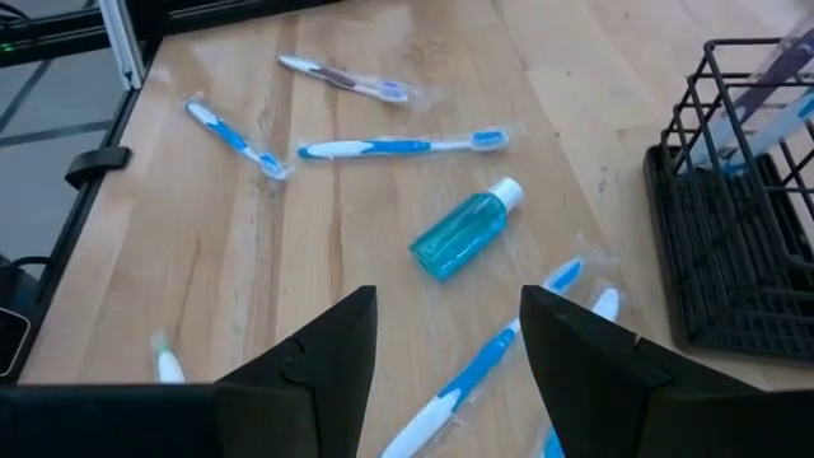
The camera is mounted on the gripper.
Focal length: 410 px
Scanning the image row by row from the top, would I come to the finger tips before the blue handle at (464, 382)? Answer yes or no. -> Yes.
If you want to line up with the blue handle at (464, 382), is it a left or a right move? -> For the blue handle at (464, 382), it's right.
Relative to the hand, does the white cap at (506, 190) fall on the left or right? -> Right!
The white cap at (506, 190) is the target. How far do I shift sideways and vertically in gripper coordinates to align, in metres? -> You'd move 0.059 metres right and 0.020 metres down.
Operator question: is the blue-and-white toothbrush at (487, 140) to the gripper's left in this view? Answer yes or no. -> no
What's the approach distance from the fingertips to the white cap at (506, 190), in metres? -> 0.189 metres or so.
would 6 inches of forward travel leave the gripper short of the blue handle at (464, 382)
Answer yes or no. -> no
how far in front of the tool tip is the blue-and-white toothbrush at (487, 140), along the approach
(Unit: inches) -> Something like 9.5 inches.
